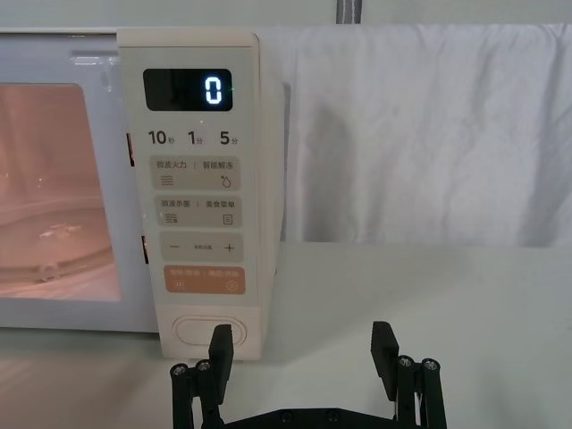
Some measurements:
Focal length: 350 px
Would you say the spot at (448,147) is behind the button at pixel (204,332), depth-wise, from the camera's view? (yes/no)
Yes
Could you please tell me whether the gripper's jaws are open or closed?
They are open.
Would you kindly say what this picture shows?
A cream and white microwave with a control panel stands on a pale surface, with a black gripper in front of it.
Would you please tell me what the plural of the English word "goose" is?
The plural of "goose" is "geese".
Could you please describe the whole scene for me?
A light-coloured microwave with a digital display and a column of buttons stands on the left of a pale surface, and a warm glow shows in its window. A white cloth hangs behind the empty area to the right. The two black jaws of a gripper reach in from the bottom of the view.
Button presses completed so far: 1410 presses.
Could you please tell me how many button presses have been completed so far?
So far, 1410 presses have been completed.
